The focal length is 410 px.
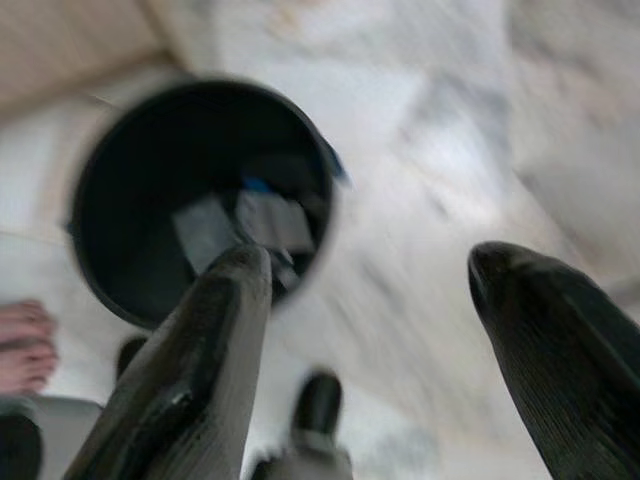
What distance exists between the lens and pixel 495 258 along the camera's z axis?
0.086 m

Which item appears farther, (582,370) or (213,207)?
(213,207)

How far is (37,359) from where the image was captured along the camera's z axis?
2.157 feet

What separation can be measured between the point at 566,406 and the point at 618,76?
3.176ft

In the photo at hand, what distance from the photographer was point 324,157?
43.1 centimetres

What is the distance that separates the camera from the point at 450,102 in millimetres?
739

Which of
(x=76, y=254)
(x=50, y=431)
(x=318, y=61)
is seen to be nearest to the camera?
(x=50, y=431)

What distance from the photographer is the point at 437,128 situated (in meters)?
0.729

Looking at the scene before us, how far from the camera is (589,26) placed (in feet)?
2.666

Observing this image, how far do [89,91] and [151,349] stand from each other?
93.9 cm

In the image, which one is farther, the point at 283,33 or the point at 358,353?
the point at 283,33

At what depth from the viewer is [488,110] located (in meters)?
0.736

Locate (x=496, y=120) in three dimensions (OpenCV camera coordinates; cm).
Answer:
(32.3, -20.5, 73.1)

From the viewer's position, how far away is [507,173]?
71.0cm

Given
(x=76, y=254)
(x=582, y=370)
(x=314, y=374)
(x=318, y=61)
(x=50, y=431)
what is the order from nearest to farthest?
1. (x=582, y=370)
2. (x=50, y=431)
3. (x=76, y=254)
4. (x=314, y=374)
5. (x=318, y=61)

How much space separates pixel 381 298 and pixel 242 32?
588mm

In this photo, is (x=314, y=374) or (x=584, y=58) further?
(x=584, y=58)

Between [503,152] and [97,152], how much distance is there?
2.078ft

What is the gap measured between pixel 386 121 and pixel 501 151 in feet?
0.688

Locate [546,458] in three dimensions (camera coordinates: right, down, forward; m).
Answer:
(0.041, 0.040, 0.072)

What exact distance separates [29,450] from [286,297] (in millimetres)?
240

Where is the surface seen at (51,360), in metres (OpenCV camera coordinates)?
(-0.432, 0.205, 0.665)

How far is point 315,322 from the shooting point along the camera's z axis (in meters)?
0.665
